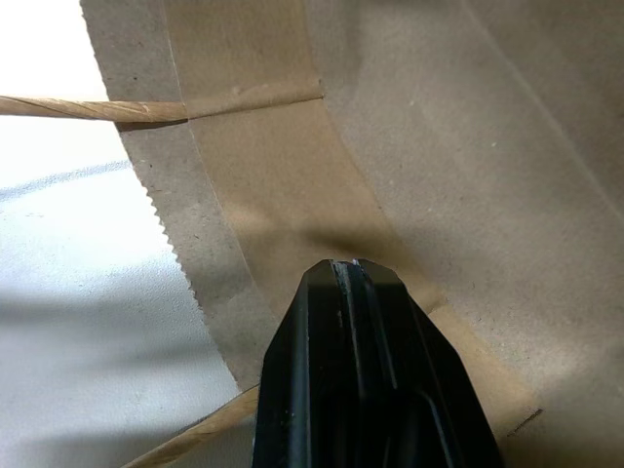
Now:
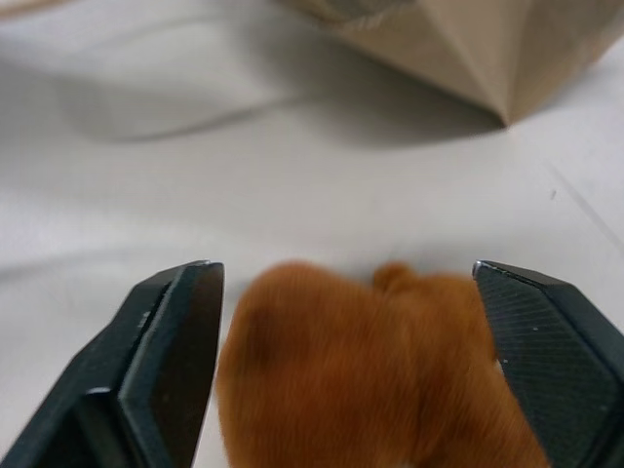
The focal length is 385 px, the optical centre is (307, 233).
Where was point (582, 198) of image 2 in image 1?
out of view
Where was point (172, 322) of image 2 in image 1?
on the gripper
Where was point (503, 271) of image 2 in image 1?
on the gripper
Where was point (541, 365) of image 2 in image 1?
on the gripper
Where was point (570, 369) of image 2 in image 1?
on the gripper
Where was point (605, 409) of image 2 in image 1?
on the gripper
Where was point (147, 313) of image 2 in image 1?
on the gripper
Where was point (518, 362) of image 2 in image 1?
on the gripper
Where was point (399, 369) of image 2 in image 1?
out of view
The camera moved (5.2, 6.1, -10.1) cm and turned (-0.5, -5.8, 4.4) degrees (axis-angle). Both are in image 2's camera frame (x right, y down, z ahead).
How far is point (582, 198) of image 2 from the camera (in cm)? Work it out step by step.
Same point in image 1: out of view, so can't triangulate
Depth ~ 18.7 cm
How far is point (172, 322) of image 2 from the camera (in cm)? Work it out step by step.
Same point in image 1: it moves with the camera, so can't triangulate
Depth ~ 6.7 cm
